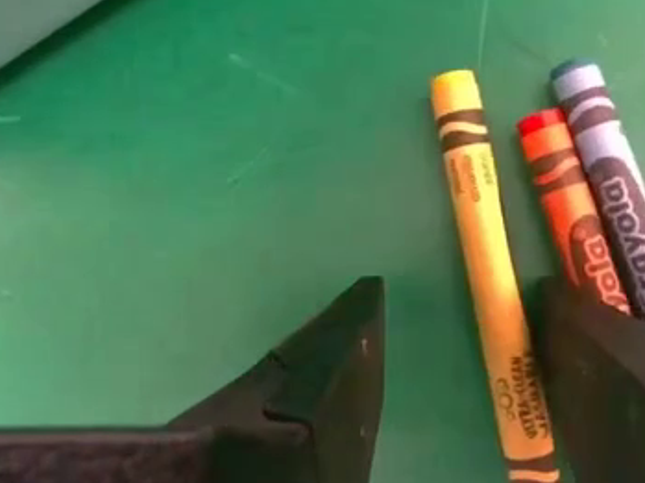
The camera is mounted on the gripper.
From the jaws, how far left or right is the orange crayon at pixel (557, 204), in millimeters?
My estimate is 14 millimeters right.
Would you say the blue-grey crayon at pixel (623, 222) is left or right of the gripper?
Right, judging by the image.
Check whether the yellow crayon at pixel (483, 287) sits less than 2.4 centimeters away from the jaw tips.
yep
